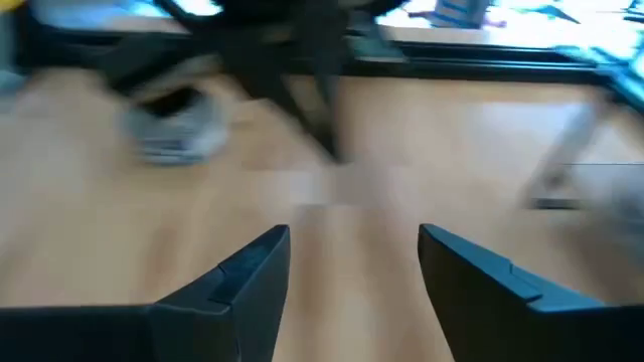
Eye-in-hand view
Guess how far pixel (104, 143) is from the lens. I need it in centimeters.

Somewhere near 30 cm.

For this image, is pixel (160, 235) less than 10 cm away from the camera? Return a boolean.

False

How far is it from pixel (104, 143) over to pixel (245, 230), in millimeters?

approx 174 mm

